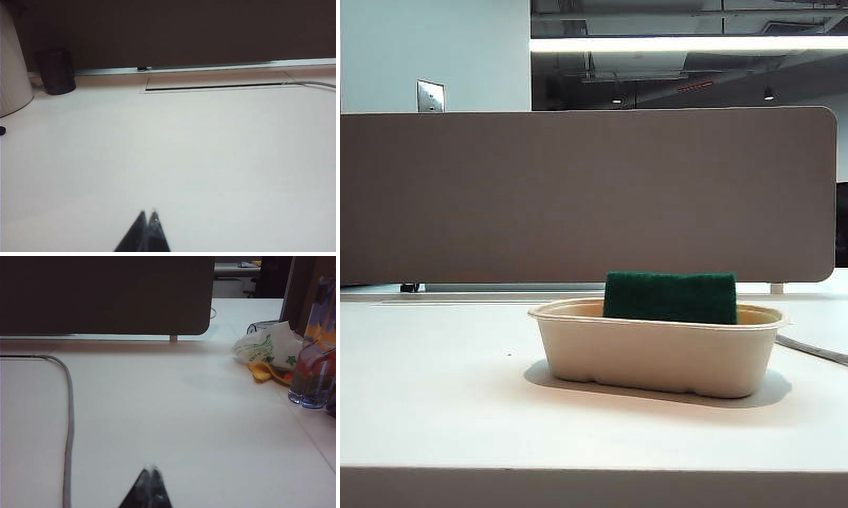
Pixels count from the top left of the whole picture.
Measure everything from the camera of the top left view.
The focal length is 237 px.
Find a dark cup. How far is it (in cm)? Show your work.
Position in the image: (56, 70)
Edge pixels: (41, 76), (72, 65)
Apparent size = sqrt((72 - 41)**2 + (76 - 65)**2) = 33 px
Real size ~ 7.7 cm
Depth = focal length * real size / apparent size = 237 * 7.7 / 33 = 55.3 cm
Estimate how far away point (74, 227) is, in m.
0.247
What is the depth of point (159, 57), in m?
0.638
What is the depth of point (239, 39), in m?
0.597
